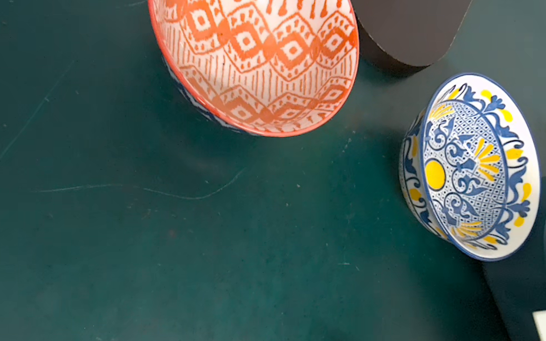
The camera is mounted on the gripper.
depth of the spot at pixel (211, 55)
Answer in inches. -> about 8.7 in
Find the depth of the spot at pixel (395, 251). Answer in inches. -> about 10.6 in
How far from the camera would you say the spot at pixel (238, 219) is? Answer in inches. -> about 8.9 in
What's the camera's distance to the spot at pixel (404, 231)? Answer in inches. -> about 10.9 in
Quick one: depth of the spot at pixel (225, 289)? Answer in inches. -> about 8.4 in
